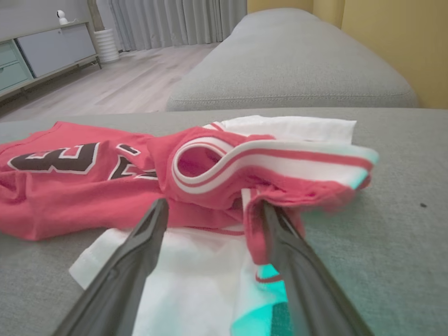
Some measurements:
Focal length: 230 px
Checking: how far is the striped collar at column 266, row 153 from my camera right now (m)? Round it. Leave out the unit.
Answer:
0.11
Checking: how far is pixel column 262, row 150 from my camera right now (m)? Round it. Leave out the unit.
Answer:
0.11
Checking: how far is pixel column 431, row 313 from my camera right now (m)? Round it. Leave out the unit.
Answer:
0.11
Checking: how far is pixel column 280, row 14 from my camera right now (m)? Round it. Leave out the unit.
Answer:
1.59
Checking: how far is pixel column 130, row 42 from my camera right now (m)? Round it. Leave out the unit.
Answer:
3.47
Checking: how far is pixel column 171, row 244 from my camera right now (m)? Round it. Leave out the unit.
Answer:
0.14
between pixel column 11, row 97 and pixel column 81, row 212 which is further from camera
Answer:
pixel column 11, row 97
